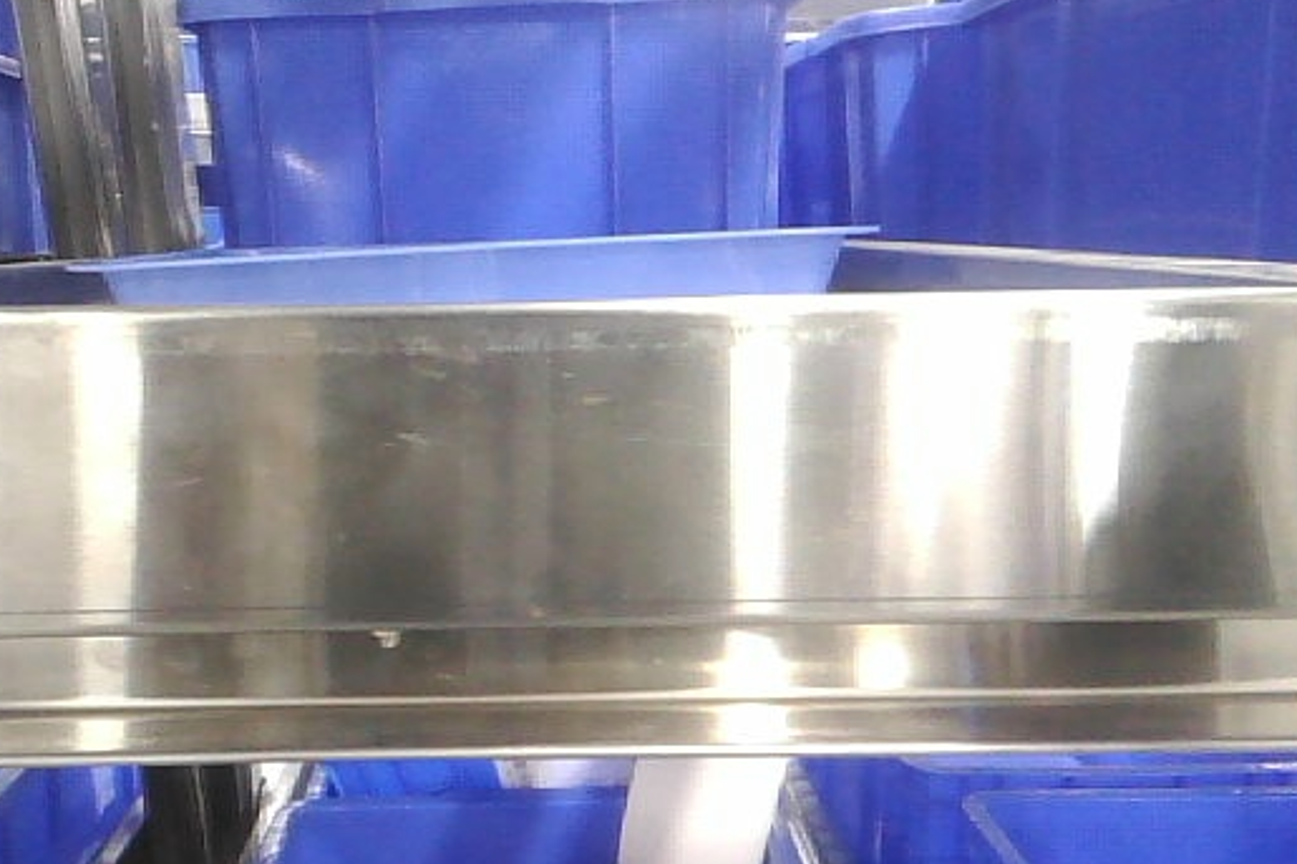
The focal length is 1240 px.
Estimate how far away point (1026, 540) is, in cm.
26.1
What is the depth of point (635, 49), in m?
0.72
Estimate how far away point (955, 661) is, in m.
0.30
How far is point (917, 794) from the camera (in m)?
0.96
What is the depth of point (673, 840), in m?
0.85
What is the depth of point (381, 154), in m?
0.73
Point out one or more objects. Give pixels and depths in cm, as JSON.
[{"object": "blue plastic tray", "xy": [693, 265], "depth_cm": 49.0}, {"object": "stainless steel shelf edge", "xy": [940, 497], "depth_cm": 25.8}, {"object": "dark metal shelf post", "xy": [101, 61], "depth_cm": 95.8}]
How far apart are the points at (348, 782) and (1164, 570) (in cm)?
72.8
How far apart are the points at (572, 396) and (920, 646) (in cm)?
11.1
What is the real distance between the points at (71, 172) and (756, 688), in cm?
92.0
